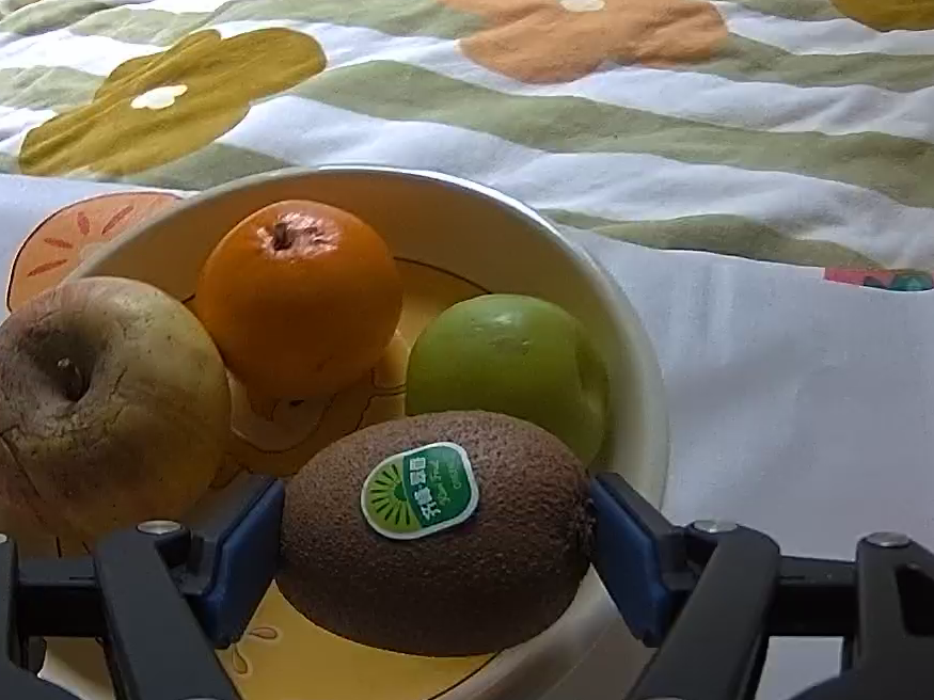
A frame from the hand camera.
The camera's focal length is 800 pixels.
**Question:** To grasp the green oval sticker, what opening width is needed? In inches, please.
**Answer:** 0.7 in

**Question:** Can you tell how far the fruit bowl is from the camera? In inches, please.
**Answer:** 10.2 in

